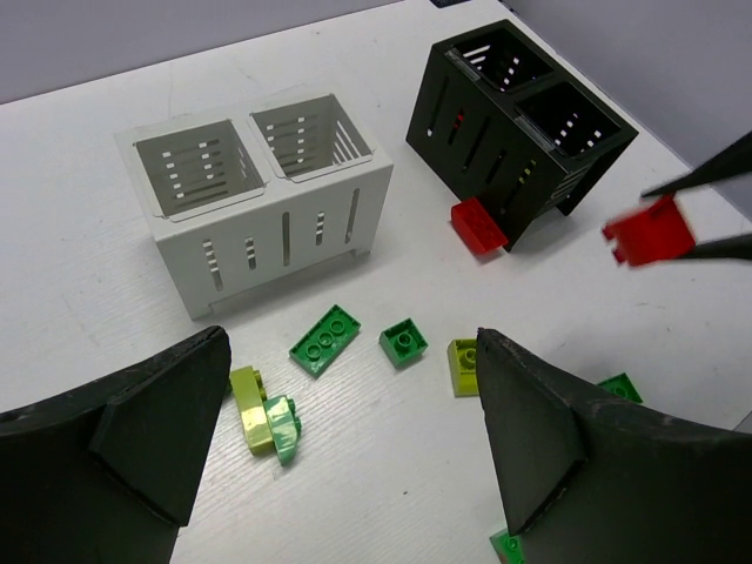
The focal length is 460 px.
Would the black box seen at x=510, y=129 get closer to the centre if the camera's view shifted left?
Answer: no
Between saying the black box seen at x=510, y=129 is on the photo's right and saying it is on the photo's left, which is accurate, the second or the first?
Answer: the first
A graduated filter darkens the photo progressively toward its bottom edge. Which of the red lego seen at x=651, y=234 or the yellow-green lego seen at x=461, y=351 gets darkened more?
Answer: the yellow-green lego
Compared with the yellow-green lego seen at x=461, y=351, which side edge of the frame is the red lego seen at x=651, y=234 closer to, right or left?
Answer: right
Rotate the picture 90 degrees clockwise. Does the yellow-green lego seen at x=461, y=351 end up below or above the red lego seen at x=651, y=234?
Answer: above
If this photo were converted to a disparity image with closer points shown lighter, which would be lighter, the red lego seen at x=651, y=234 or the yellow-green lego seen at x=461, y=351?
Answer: the red lego
